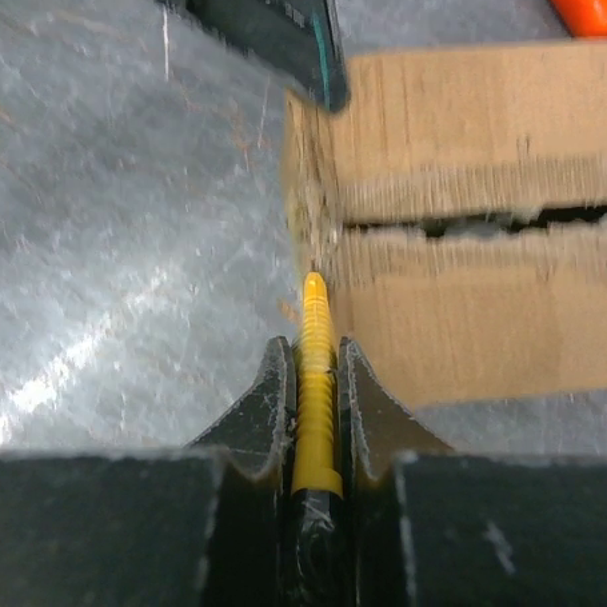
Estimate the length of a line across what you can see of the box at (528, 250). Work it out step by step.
True size ~ 15.3 cm
Endpoints: (514, 45), (539, 393)
Size in pixels = sqrt((539 - 514)**2 + (393 - 45)**2) = 349 px
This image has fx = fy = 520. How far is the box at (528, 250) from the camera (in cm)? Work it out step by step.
Distance = focal length * true size / size in pixels = 520 * 15.3 / 349 = 22.8 cm
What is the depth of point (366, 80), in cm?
22.8
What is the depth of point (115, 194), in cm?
37.9
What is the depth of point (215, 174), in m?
0.389
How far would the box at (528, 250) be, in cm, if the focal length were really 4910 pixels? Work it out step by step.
Distance = focal length * true size / size in pixels = 4910 * 15.3 / 349 = 215.3 cm
